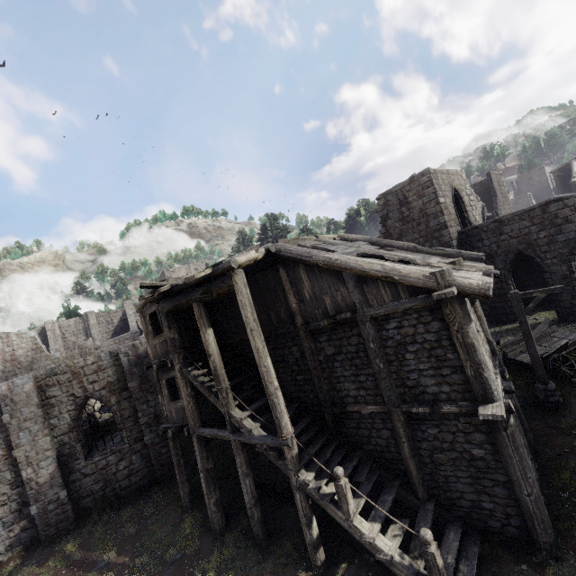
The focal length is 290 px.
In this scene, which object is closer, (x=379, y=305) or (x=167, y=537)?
(x=379, y=305)

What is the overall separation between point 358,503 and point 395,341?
177 inches

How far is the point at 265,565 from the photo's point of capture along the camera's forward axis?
8945mm

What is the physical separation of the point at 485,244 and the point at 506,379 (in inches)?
486

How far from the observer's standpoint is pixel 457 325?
7.14 metres

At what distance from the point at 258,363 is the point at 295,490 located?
3814 millimetres

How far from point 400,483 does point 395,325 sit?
4780 millimetres

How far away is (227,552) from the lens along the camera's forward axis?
9.79m

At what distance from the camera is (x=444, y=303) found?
23.8 feet

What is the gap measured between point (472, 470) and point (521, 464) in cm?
118

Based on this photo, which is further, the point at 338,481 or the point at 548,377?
the point at 548,377

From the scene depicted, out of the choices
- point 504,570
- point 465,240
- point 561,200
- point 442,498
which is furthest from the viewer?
point 465,240

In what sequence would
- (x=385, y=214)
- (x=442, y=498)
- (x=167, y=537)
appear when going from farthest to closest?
(x=385, y=214), (x=167, y=537), (x=442, y=498)

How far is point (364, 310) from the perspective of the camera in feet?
28.3

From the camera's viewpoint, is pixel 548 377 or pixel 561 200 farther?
pixel 561 200

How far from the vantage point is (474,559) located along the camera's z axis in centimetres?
706

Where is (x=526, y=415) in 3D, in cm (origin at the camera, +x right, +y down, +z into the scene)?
(879, 470, 1063)

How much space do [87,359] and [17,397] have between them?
301cm

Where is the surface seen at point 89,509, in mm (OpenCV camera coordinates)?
(-9561, 10688, 13875)

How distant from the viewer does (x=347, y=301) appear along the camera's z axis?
9.02 m

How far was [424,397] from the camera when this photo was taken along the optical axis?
26.2 ft

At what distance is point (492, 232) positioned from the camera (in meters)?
17.9

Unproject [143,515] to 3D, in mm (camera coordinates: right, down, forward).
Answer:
(-6607, 10393, 13172)
